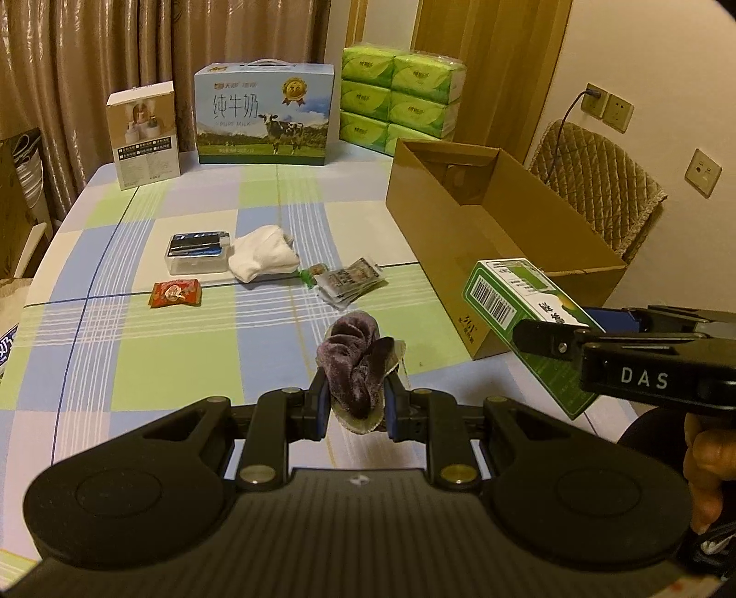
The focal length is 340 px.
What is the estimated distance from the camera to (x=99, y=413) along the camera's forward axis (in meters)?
0.26

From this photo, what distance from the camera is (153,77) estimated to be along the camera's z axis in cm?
101.9

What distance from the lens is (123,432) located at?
25.3 cm

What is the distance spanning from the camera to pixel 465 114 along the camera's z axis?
0.81 m

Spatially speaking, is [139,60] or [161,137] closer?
[161,137]

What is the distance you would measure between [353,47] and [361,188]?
349 mm

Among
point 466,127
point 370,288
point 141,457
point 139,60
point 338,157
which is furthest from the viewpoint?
point 139,60

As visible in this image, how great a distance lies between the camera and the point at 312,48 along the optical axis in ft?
3.96

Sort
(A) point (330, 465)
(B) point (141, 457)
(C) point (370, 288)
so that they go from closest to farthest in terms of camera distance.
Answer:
(B) point (141, 457) → (A) point (330, 465) → (C) point (370, 288)

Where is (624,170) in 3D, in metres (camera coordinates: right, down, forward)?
(0.655, -0.302, 0.621)

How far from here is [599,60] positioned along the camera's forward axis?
2.005 feet

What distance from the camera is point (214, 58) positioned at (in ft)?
3.60

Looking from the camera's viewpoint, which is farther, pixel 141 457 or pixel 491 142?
pixel 491 142

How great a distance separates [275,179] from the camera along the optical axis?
614 mm

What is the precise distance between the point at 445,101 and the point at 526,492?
0.71 metres

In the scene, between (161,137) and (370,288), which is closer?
(370,288)

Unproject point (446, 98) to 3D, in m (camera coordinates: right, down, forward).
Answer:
(0.174, -0.389, 0.594)

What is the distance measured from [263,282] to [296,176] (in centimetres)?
29.3

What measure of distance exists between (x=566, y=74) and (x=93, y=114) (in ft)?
5.99

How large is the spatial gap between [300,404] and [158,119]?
0.62m

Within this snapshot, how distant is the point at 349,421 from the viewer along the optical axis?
12.7cm

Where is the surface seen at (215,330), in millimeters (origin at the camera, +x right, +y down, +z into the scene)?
(-162, 41, 361)

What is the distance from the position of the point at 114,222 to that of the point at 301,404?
22.03 inches
